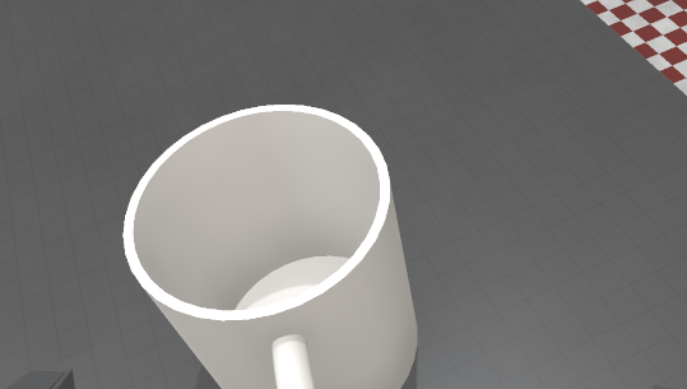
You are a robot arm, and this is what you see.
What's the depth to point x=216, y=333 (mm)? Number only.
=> 192
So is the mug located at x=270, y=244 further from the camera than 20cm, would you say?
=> Yes
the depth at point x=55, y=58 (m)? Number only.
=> 0.430
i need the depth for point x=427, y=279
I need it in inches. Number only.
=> 11.3
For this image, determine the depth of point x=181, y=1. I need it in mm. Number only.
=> 446
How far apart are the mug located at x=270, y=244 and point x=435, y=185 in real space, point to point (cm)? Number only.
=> 8.3
